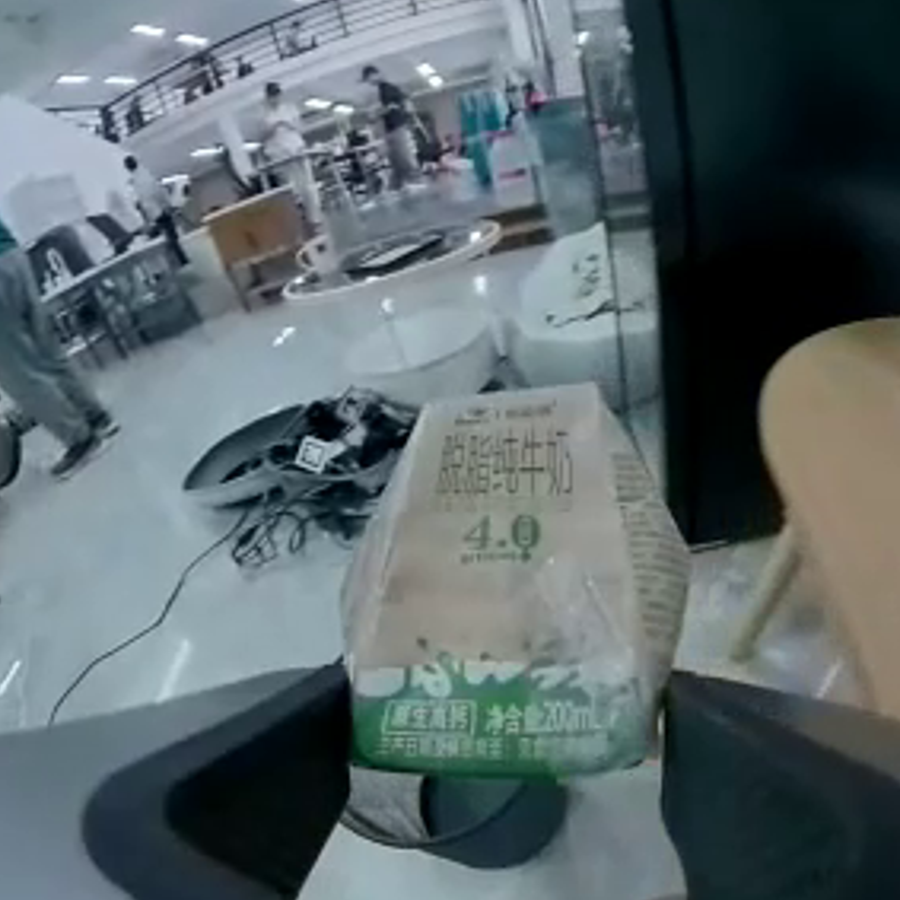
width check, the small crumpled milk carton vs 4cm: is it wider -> Yes
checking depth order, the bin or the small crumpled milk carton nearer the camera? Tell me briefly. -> the small crumpled milk carton
